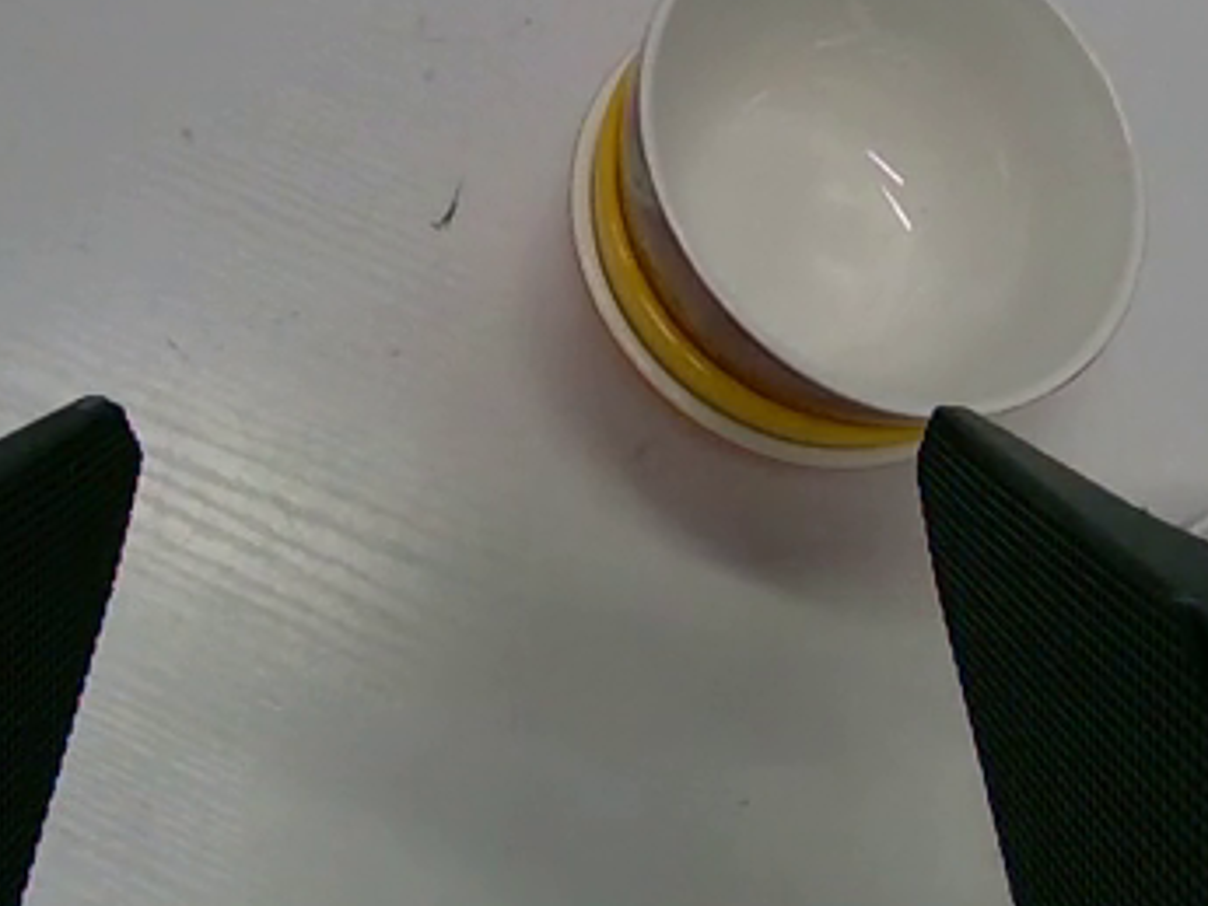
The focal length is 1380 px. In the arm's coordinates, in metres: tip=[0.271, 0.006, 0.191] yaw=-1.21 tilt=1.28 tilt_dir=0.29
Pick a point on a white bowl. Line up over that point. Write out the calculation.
White bowl: pixel (880, 173)
Spot straight below the gripper: (358, 638)
Error right in the image ≈ 0.111 m
Error up in the image ≈ 0.107 m
Image right, in the arm's axes = (cos(yaw), sin(yaw)) = (cos(-1.21), sin(-1.21)) = (0.353, -0.936)
Image up, in the arm's axes = (-sin(yaw), cos(yaw)) = (0.936, 0.353)
Move = error right × image right + error up × image up = 0.111 × (0.353, -0.936) + 0.107 × (0.936, 0.353) = (0.139, -0.066) m
Target = tip + move = (0.271, 0.006) + (0.139, -0.066) = (0.410, -0.060) m
Length of the move = √(0.139² + (-0.066)²) = 0.154 m
Already lined up (within 0.02 m)? 0.154 ≥ 0.02, so no
